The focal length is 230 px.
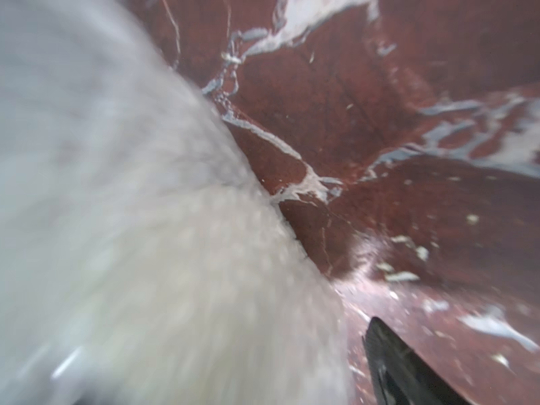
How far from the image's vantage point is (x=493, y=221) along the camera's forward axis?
8.4 centimetres

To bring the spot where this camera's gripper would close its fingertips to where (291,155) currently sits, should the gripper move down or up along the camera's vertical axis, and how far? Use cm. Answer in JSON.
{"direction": "up", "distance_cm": 7.0}

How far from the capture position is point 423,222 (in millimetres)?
93

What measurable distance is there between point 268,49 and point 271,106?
2.1 cm

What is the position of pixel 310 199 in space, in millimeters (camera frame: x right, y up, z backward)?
(19, 2, -109)

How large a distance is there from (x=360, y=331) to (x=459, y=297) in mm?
49

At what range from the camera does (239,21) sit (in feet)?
0.312

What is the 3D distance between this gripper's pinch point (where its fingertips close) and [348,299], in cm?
4.7

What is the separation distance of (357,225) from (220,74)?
91 mm

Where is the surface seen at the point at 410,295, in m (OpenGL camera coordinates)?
(0.065, -0.040, -0.106)

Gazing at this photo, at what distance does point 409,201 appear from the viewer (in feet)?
0.304

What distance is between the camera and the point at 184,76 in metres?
0.114

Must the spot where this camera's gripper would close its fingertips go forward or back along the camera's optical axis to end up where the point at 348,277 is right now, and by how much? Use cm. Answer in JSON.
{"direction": "forward", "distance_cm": 1.9}

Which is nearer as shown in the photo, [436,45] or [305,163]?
[436,45]

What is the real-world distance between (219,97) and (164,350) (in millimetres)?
105

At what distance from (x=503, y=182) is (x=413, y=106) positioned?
39 millimetres

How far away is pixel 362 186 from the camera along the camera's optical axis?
9.8cm

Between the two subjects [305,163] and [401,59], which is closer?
[401,59]

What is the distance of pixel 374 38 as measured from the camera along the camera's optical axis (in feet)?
0.261

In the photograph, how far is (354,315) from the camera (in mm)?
121

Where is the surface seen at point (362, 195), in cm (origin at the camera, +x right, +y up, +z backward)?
(4.0, 0.3, -9.9)

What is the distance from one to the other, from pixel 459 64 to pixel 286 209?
82 millimetres

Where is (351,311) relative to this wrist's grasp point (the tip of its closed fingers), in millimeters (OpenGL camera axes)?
(43, -4, -25)

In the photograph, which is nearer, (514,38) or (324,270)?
(514,38)

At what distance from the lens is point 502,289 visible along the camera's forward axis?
9.0 centimetres
